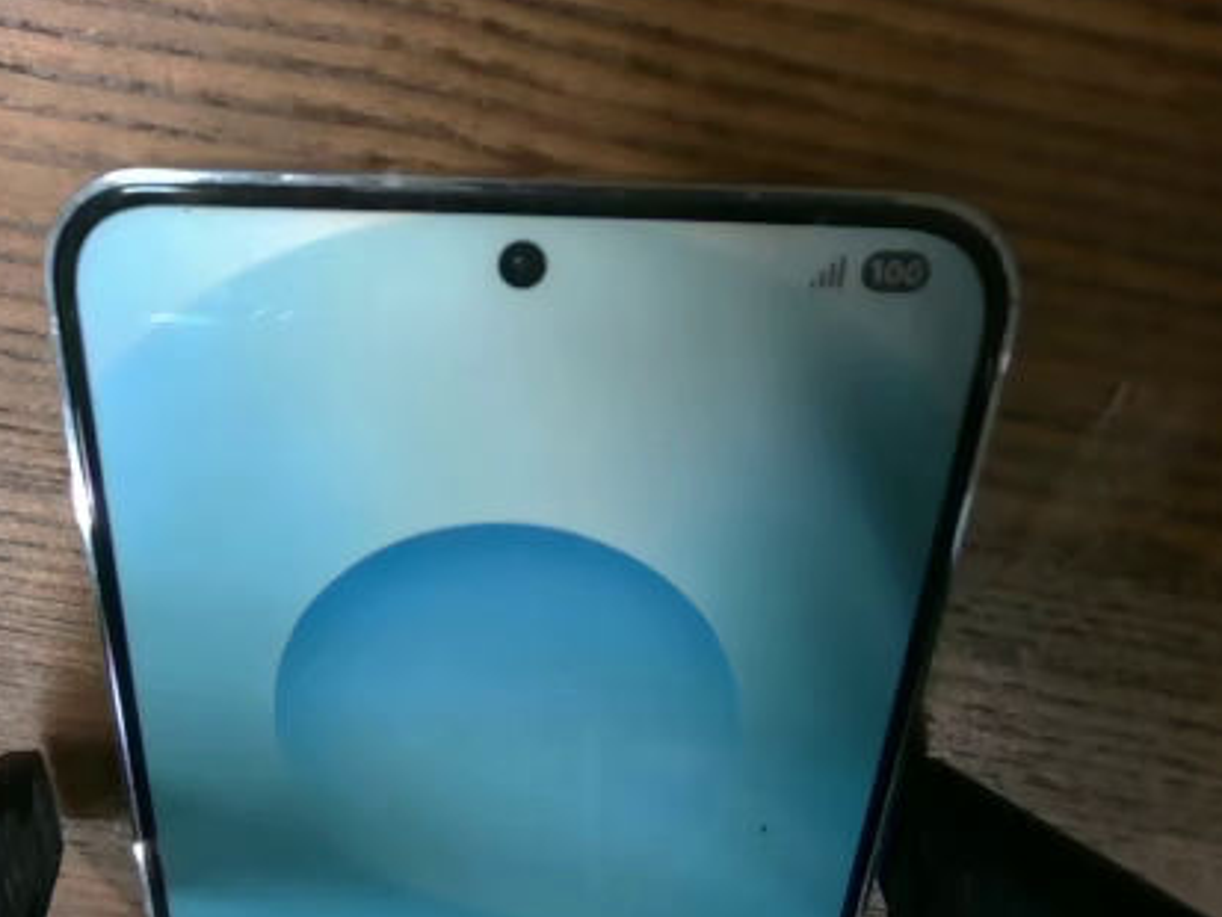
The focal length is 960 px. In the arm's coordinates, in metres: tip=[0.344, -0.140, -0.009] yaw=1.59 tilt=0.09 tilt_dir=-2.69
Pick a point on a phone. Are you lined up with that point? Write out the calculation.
Phone: at (525, 439)
Where the gripper would land: (474, 808)
Error right in the image ≈ 0.004 m
Error up in the image ≈ 0.040 m
Image right, in the arm's axes = (cos(yaw), sin(yaw)) = (cos(1.59), sin(1.59)) = (-0.019, 1.000)
Image up, in the arm's axes = (-sin(yaw), cos(yaw)) = (-1.000, -0.019)
Move = error right * image right + error up * image up = 0.004 * (-0.019, 1.000) + 0.040 * (-1.000, -0.019) = (-0.040, 0.003) m
Goal = tip + move = (0.344, -0.140) + (-0.040, 0.003) = (0.304, -0.137) m
Length of the move = sqrt((-0.040)^2 + 0.003^2) = 0.040 m
Lined up (within 0.02 m)? 0.040 >= 0.02, so no
